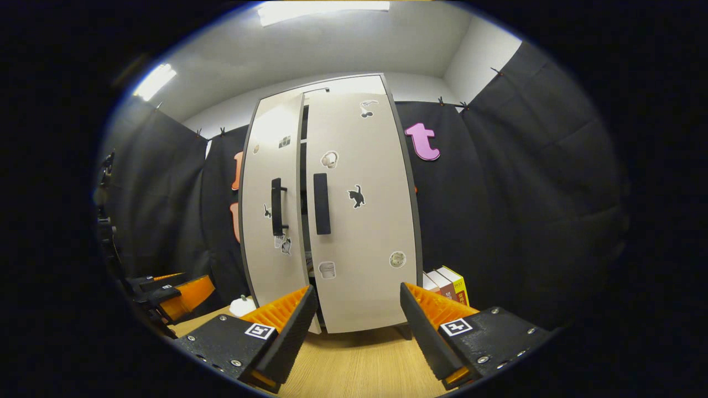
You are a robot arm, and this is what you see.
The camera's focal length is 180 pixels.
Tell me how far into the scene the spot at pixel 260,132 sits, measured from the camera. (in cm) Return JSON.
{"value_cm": 53.2}
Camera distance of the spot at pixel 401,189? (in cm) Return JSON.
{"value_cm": 44.6}
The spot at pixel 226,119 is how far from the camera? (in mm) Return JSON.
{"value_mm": 1541}
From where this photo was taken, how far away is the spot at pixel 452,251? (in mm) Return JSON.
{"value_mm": 839}
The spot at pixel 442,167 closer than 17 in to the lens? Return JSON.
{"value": false}
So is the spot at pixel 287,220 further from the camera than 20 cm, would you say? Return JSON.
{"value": true}
